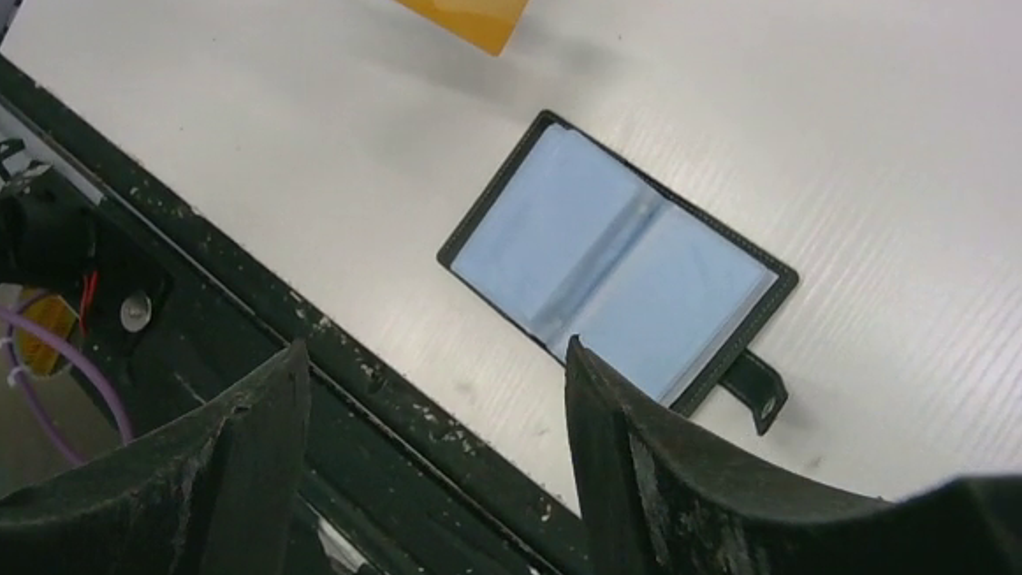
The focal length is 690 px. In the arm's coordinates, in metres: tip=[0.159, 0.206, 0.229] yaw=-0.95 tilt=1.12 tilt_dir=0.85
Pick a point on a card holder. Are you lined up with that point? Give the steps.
Card holder: at (583, 248)
Spot straight below the gripper: (636, 389)
Error right in the picture ≈ -0.022 m
Error up in the picture ≈ 0.071 m
Picture right, in the arm's axes = (cos(yaw), sin(yaw)) = (cos(-0.95), sin(-0.95)) = (0.582, -0.813)
Picture up, in the arm's axes = (-sin(yaw), cos(yaw)) = (0.813, 0.582)
Move = error right × picture right + error up × picture up = -0.022 × (0.582, -0.813) + 0.071 × (0.813, 0.582) = (0.045, 0.059) m
Goal = tip + move = (0.159, 0.206) + (0.045, 0.059) = (0.204, 0.265) m
Length of the move = √(0.045² + 0.059²) = 0.074 m
Lined up (within 0.02 m)? 0.074 ≥ 0.02, so no
